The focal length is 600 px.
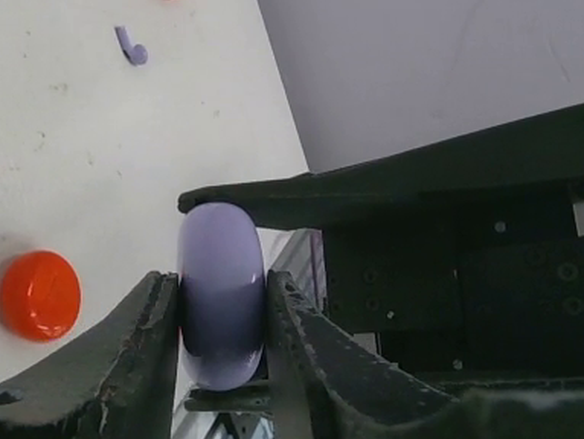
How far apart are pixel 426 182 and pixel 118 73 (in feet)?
1.014

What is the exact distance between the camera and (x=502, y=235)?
0.206m

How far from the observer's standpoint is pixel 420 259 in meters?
0.210

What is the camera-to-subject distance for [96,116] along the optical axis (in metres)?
0.392

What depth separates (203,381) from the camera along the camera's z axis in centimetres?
13.8

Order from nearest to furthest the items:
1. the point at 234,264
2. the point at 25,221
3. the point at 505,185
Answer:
the point at 234,264 < the point at 505,185 < the point at 25,221

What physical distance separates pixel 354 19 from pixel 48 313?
0.555 metres

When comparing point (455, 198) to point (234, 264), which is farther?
point (455, 198)

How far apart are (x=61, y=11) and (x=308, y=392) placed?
1.215 feet

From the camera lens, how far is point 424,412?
7.0 cm

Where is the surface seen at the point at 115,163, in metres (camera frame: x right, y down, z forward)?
(-0.123, -0.039, 0.403)

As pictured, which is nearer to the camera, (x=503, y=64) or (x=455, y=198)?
(x=455, y=198)

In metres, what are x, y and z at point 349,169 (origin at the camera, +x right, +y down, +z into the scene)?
(0.016, -0.014, 0.177)

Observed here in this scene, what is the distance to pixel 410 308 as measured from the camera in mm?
210

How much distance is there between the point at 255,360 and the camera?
14.1cm

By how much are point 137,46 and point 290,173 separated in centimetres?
30.7

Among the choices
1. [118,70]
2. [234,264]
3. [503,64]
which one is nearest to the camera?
[234,264]

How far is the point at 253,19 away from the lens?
687 millimetres

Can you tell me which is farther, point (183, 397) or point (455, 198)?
point (183, 397)

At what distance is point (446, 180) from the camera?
7.10 inches

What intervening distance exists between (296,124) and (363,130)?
0.088 meters

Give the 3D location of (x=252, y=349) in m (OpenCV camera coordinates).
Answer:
(-0.009, 0.030, 0.138)

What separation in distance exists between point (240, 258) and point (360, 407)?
7.1 centimetres
